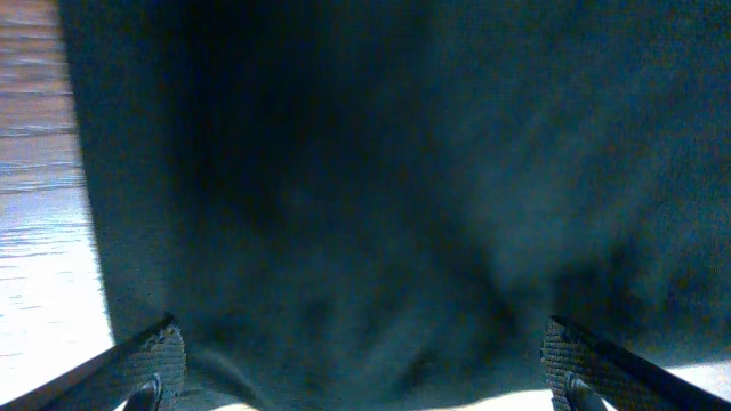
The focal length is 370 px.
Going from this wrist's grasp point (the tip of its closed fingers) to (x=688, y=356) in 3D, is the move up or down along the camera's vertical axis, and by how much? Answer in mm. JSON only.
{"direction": "down", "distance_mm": 21}

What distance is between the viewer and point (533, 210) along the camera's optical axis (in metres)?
0.10

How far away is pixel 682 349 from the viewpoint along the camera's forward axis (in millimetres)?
131

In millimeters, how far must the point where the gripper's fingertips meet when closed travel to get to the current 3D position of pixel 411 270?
23

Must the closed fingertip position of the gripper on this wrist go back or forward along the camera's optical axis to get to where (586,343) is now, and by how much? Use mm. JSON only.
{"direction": "back", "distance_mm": 17}

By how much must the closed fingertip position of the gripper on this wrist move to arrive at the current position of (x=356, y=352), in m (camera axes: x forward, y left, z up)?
(0.018, 0.002, -0.011)

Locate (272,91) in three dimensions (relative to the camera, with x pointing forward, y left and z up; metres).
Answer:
(0.080, 0.020, 0.025)

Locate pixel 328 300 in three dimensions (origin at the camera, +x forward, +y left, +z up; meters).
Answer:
(0.105, 0.011, -0.027)

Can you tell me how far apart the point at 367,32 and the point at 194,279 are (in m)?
0.07

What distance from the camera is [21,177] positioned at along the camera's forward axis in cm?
8.0

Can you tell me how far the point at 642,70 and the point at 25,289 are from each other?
6.36 inches

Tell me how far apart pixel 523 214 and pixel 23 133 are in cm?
11.9

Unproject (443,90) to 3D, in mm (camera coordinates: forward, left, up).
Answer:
(86, -18, 27)

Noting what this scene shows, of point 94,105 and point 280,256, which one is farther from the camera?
point 280,256

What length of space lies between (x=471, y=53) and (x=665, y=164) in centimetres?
6.7

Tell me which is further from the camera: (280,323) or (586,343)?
(280,323)

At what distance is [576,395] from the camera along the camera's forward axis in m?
0.08

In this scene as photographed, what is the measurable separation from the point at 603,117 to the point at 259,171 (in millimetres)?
88

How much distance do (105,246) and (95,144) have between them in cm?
2.5

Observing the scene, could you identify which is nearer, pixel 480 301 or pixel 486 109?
pixel 486 109

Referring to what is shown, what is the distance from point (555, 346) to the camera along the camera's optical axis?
0.297ft

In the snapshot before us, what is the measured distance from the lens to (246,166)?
86 mm

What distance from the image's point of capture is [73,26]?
70mm

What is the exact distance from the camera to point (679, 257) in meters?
0.12

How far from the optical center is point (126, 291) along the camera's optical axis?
9.5 cm
